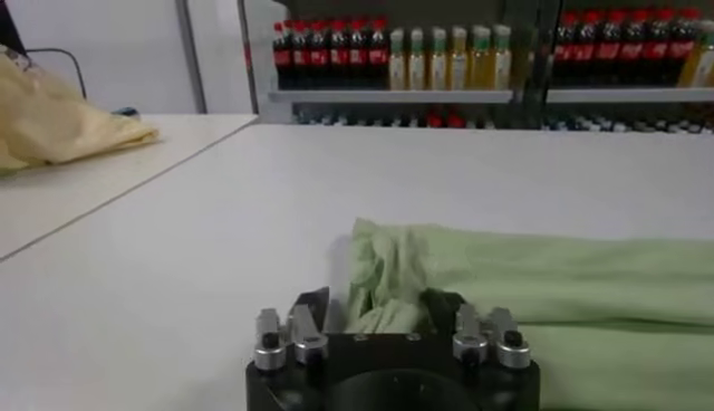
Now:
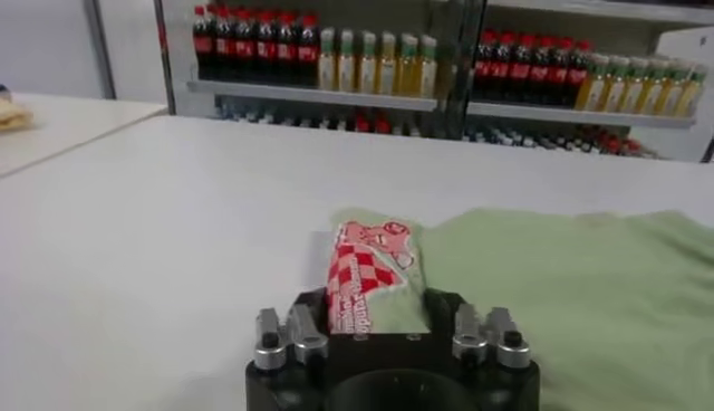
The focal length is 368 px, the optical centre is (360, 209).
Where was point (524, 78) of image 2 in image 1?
[614, 58]
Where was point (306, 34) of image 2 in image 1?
[376, 37]
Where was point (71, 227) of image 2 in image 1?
[201, 221]
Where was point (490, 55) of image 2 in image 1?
[571, 37]
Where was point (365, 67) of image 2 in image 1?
[435, 64]
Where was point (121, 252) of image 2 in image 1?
[241, 241]
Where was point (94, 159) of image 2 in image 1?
[207, 165]
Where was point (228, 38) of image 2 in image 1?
[303, 49]
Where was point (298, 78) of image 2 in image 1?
[370, 81]
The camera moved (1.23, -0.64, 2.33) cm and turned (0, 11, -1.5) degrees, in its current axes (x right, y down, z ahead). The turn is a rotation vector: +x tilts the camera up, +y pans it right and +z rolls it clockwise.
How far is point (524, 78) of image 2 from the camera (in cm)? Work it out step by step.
Same point in image 1: (614, 58)
Lens distortion: small
Without the rotation = (614, 58) rotated by (0, -11, 1.5) degrees = (524, 79)
Disparity in y = 79 − 78 = 1 px, too small to triangulate
Depth by eye ≈ 124.3 cm
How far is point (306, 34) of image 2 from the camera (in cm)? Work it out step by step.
Same point in image 1: (376, 37)
Lens distortion: small
Without the rotation = (376, 37) rotated by (0, -11, 1.5) degrees = (310, 35)
Disparity in x = 310 − 306 = 4 px, too small to triangulate
Depth by eye ≈ 119.8 cm
